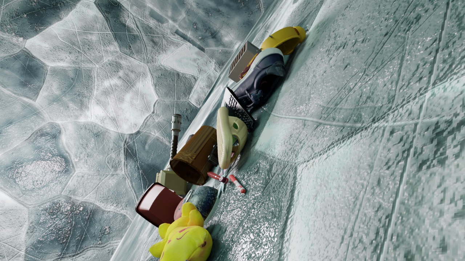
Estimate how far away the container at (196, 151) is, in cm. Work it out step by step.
Opposite edges: (216, 129), (176, 173)
Actual size across the line of sight ≈ 20.0 cm
Apparent size = √((216 - 176)² + (173 - 129)²) = 59 px
Focal length ≈ 330 px
Distance from the camera = focal length · actual size / apparent size = 330 · 20.0 / 59 = 111.9 cm
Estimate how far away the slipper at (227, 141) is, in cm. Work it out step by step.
Opposite edges: (223, 106), (226, 169)
Actual size across the line of sight ≈ 17.1 cm
Apparent size = √((226 - 223)² + (169 - 106)²) = 63 px
Distance from the camera = focal length · actual size / apparent size = 330 · 17.1 / 63 = 89.6 cm
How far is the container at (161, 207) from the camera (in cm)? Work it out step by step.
Opposite edges: (139, 198), (174, 220)
Actual size across the line of sight ≈ 13.3 cm
Apparent size = √((174 - 139)² + (220 - 198)²) = 41 px
Distance from the camera = focal length · actual size / apparent size = 330 · 13.3 / 41 = 107.0 cm
